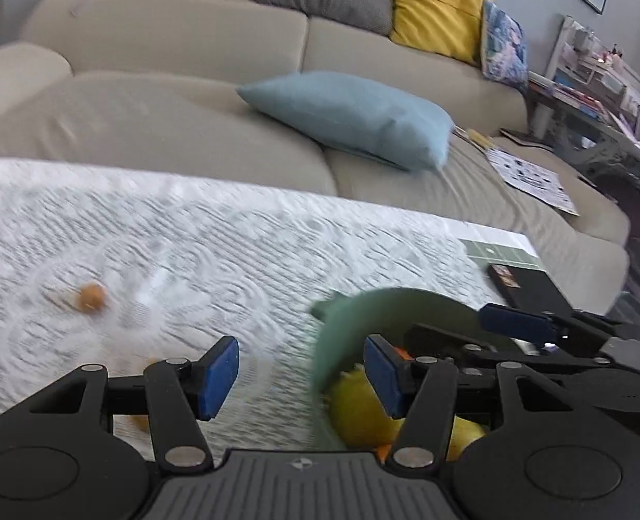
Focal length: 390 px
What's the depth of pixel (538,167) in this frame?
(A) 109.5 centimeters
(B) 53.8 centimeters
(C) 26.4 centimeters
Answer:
(A) 109.5 centimeters
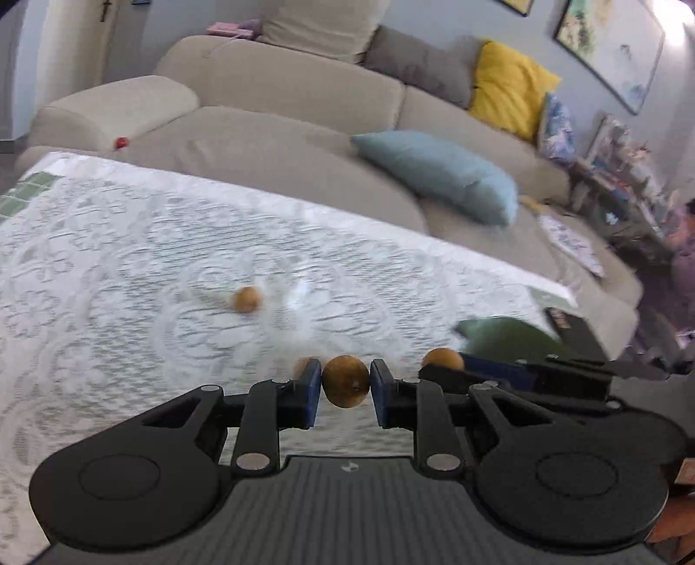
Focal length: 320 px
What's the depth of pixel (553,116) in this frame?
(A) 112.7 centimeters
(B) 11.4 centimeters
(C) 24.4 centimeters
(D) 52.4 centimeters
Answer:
(A) 112.7 centimeters
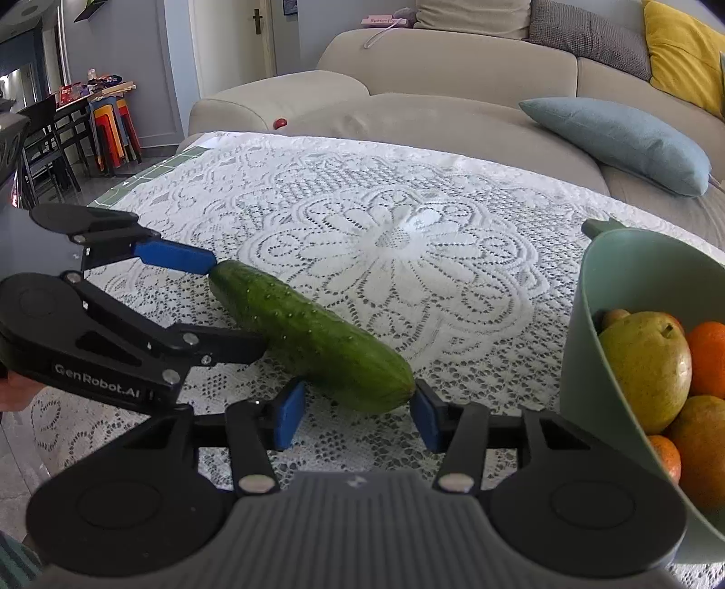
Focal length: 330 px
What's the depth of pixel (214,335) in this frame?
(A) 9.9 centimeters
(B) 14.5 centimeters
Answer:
(B) 14.5 centimeters
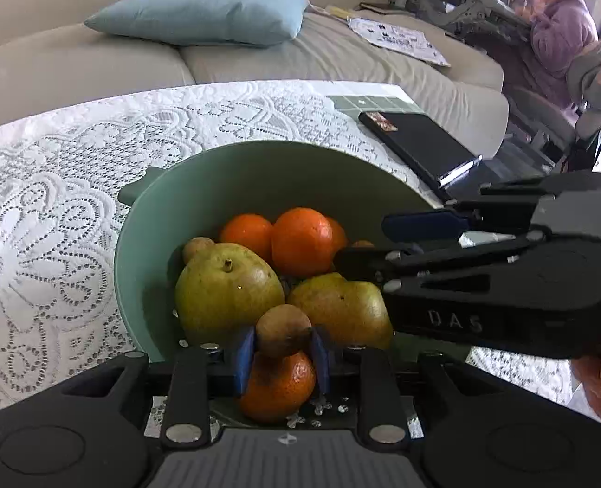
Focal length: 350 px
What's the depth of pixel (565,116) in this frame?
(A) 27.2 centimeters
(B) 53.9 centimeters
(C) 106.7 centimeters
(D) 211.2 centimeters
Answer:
(C) 106.7 centimeters
